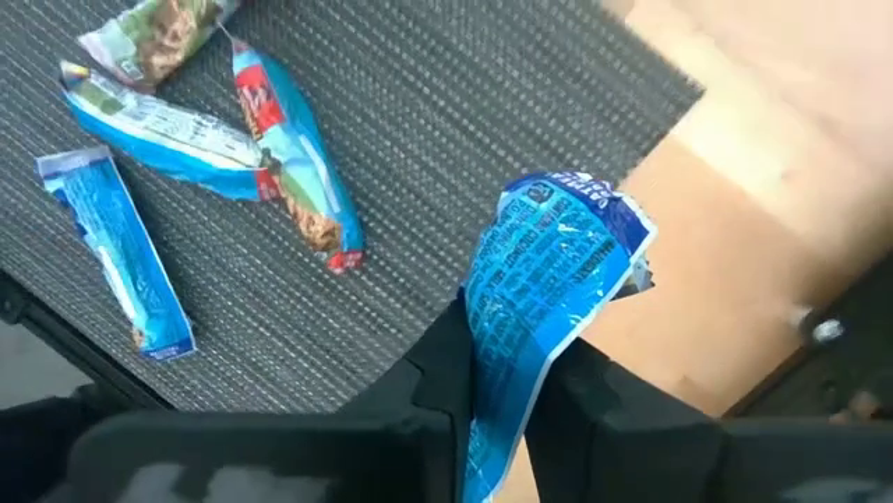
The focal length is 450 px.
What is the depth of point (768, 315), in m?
0.247
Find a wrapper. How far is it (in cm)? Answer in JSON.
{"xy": [78, 173], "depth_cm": 25.9}
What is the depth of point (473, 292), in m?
0.089
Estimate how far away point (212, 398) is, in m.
0.309
